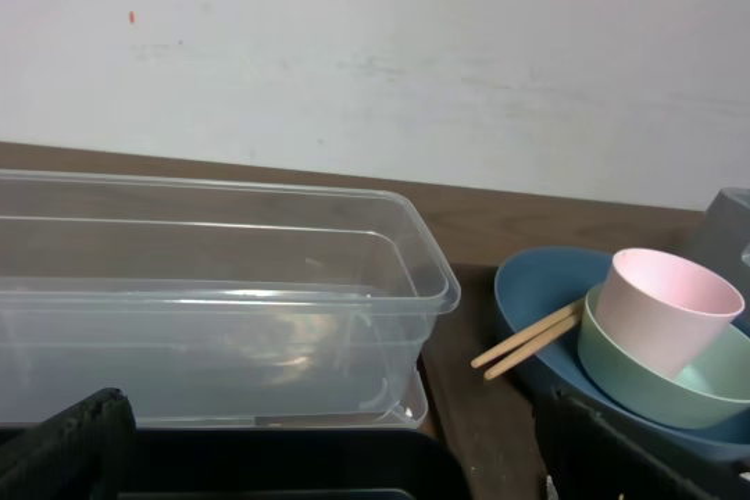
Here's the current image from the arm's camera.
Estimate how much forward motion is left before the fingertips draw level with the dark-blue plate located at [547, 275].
283 mm from the fingertips.

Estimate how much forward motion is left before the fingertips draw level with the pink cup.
163 mm from the fingertips.

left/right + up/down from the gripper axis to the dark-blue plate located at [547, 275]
The gripper should go 195 mm right and 126 mm down.

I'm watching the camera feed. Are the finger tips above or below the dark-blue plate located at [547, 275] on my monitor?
In the photo, the finger tips are below the dark-blue plate located at [547, 275].

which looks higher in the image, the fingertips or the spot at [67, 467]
The fingertips are higher in the image.

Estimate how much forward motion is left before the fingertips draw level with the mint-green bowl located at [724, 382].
172 mm from the fingertips.

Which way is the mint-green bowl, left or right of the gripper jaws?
Right, as far as I can tell.

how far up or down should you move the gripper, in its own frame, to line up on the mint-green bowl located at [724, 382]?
Move the gripper 149 mm down.

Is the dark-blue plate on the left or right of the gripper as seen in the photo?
I'm going with right.

